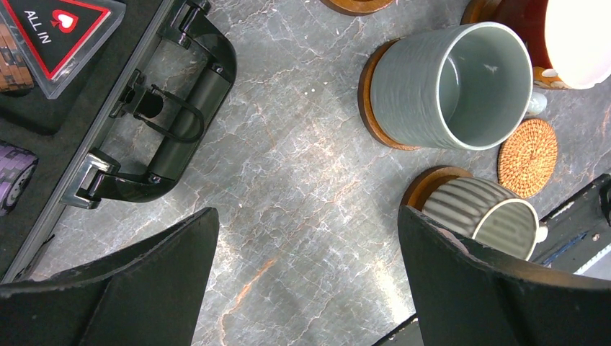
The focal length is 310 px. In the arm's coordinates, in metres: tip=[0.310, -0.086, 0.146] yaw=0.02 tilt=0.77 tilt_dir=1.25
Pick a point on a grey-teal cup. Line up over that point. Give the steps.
Grey-teal cup: pixel (452, 79)
Where the gripper would land: (260, 170)
Gap right in the image ≈ 0.189 m
Gap up in the image ≈ 0.082 m
Image right, in the arm's axes = (cos(yaw), sin(yaw)) = (cos(0.02), sin(0.02)) = (1.000, 0.020)
Image up, in the arm's axes = (-sin(yaw), cos(yaw)) = (-0.020, 1.000)
Move = gap right * image right + gap up * image up = 0.189 * (1.000, 0.020) + 0.082 * (-0.020, 1.000) = (0.187, 0.086) m
Goal = tip + move = (0.310, -0.086) + (0.187, 0.086) = (0.497, 0.000) m
Distance to move = sqrt(0.187^2 + 0.086^2) = 0.206 m
Lined up already (within 0.02 m)? 0.206 >= 0.02, so no
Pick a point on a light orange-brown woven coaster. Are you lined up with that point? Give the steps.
Light orange-brown woven coaster: pixel (529, 151)
Where the gripper would land: (260, 170)
Gap right in the image ≈ 0.329 m
Gap up in the image ≈ 0.005 m
Image right, in the arm's axes = (cos(yaw), sin(yaw)) = (cos(0.02), sin(0.02)) = (1.000, 0.020)
Image up, in the arm's axes = (-sin(yaw), cos(yaw)) = (-0.020, 1.000)
Move = gap right * image right + gap up * image up = 0.329 * (1.000, 0.020) + 0.005 * (-0.020, 1.000) = (0.329, 0.012) m
Goal = tip + move = (0.310, -0.086) + (0.329, 0.012) = (0.639, -0.074) m
Distance to move = sqrt(0.329^2 + 0.012^2) = 0.329 m
Lined up (within 0.02 m)? 0.329 >= 0.02, so no
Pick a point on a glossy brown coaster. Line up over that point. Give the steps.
Glossy brown coaster: pixel (472, 14)
Where the gripper would land: (260, 170)
Gap right in the image ≈ 0.215 m
Gap up in the image ≈ 0.148 m
Image right, in the arm's axes = (cos(yaw), sin(yaw)) = (cos(0.02), sin(0.02)) = (1.000, 0.020)
Image up, in the arm's axes = (-sin(yaw), cos(yaw)) = (-0.020, 1.000)
Move = gap right * image right + gap up * image up = 0.215 * (1.000, 0.020) + 0.148 * (-0.020, 1.000) = (0.212, 0.152) m
Goal = tip + move = (0.310, -0.086) + (0.212, 0.152) = (0.522, 0.066) m
Distance to move = sqrt(0.212^2 + 0.152^2) = 0.261 m
Lined up already (within 0.02 m)? 0.261 >= 0.02, so no
